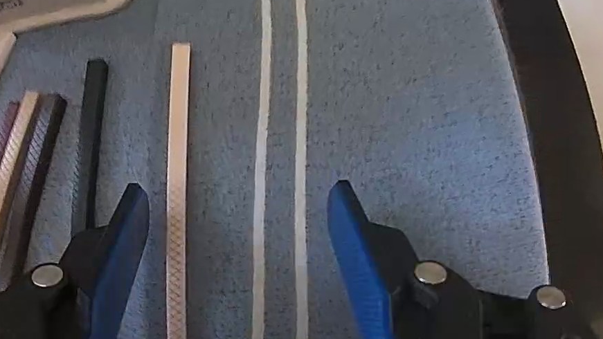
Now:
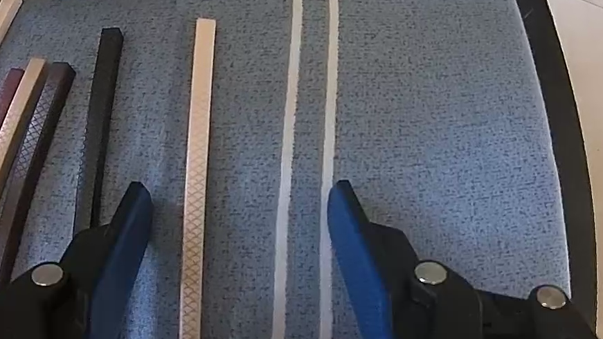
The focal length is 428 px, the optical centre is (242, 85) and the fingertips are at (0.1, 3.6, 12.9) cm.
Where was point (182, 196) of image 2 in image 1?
[165, 209]
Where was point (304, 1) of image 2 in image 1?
[273, 18]
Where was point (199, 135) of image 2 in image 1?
[178, 154]
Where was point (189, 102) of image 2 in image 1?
[168, 123]
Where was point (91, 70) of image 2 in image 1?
[80, 99]
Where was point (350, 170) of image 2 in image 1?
[322, 177]
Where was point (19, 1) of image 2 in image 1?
[12, 37]
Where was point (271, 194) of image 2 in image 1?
[247, 203]
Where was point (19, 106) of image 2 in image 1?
[19, 135]
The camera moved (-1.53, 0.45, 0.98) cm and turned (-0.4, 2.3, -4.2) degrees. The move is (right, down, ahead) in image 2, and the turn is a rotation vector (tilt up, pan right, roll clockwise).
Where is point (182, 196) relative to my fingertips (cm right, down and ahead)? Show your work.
Match in image 1: (165, 209)
Lens distortion: small
Without the rotation = (165, 209) rotated by (0.4, -2.3, 4.2) degrees = (138, 200)
Shift in x = 138 - 182 = -44 px
Pixels from centre = 138 - 242 = -104 px
Depth = (focal length · move right - pixels from centre · move ahead) / shift = (428 · (-1.53) - (-104) · 0.98) / (-44) = (-654.84 - (-101.92)) / (-44) = -552.92 / (-44) = 12.6 cm
Right of the camera = (x - centre x) · depth / focal length = (182 - 242) · 12.6 / 428 = -1.8 cm
Down from the camera = (y - centre y) · depth / focal length = (196 - 85) · 12.6 / 428 = 3.3 cm
Offset = (right, down, depth) - fingertips = (-1.8, 3.3, 12.6) - (0.1, 3.6, 12.9) = (-1.9, -0.3, -0.3) cm
Is that point where the fingertips would close? yes
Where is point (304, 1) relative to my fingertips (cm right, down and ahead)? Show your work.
Match in image 1: (273, 18)
Lens distortion: small
Without the rotation = (273, 18) rotated by (0.4, -2.3, 4.2) degrees = (261, 17)
Shift in x = 261 - 304 = -43 px
Pixels from centre = 261 - 242 = 19 px
Depth = (focal length · move right - pixels from centre · move ahead) / shift = (428 · (-1.53) - 19 · 0.98) / (-43) = (-654.84 - 18.62) / (-43) = -673.46 / (-43) = 15.7 cm
Right of the camera ≈ 2.4 cm
Down from the camera ≈ -3.2 cm
Offset = (right, down, depth) - fingertips = (2.4, -3.2, 15.7) - (0.1, 3.6, 12.9) = (2.3, -6.8, 2.8) cm
Is that point where the fingertips would close? no
